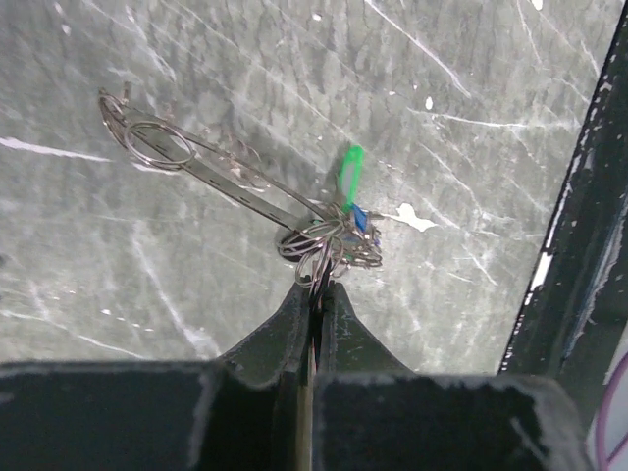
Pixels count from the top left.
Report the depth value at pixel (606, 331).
377 mm
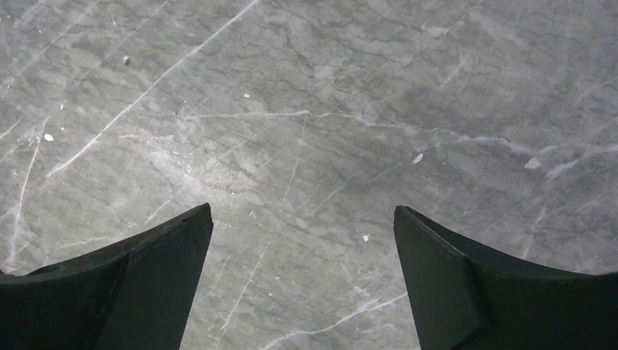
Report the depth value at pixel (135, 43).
235 mm
